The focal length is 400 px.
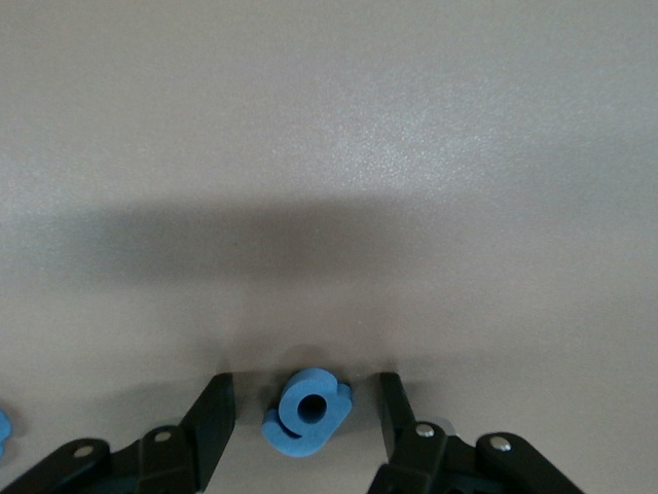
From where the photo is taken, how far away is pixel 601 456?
15.4 cm

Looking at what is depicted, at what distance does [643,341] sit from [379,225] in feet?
0.357

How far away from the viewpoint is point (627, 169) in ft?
0.457

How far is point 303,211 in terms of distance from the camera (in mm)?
141

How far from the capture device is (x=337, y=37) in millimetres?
133

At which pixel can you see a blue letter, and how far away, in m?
(308, 411), 0.152 m

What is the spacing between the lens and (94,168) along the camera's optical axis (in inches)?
5.42

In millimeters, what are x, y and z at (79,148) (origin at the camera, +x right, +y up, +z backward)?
(-87, 35, -137)

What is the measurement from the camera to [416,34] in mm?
133

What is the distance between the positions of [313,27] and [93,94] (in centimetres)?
7.8

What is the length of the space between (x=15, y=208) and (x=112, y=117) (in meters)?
0.048

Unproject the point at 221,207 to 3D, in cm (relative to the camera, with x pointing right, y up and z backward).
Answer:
(-3.9, 1.5, -14.0)

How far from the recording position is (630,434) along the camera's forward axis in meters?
0.153

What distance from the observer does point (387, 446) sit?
0.456 feet

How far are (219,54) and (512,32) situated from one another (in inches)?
3.90
